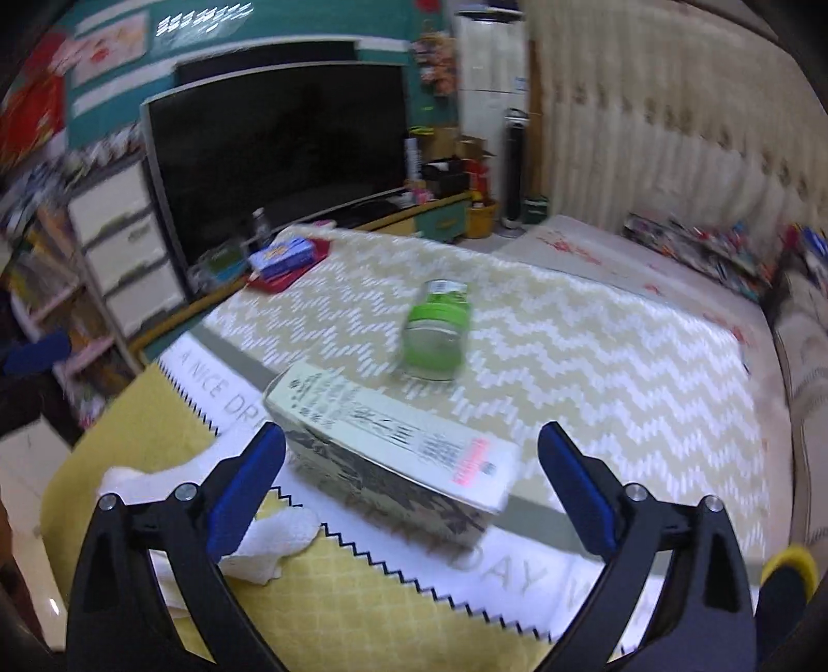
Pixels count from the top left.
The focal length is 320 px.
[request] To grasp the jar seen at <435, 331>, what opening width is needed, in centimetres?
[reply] For the jar seen at <435, 331>, the width is 4.5 cm.
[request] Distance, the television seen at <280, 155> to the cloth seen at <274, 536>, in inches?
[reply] The straight-line distance between the television seen at <280, 155> and the cloth seen at <274, 536> is 62.4 in.
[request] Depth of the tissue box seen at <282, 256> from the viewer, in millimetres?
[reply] Measured from the camera, the tissue box seen at <282, 256> is 360 mm away.
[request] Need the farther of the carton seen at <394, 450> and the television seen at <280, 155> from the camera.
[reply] Comparing the television seen at <280, 155> and the carton seen at <394, 450>, the more distant object is the television.
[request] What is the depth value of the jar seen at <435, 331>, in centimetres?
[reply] The jar seen at <435, 331> has a depth from the camera of 21.7 cm.
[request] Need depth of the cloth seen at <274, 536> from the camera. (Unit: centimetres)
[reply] Along the camera's viewing axis, the cloth seen at <274, 536> is 13.2 cm out.
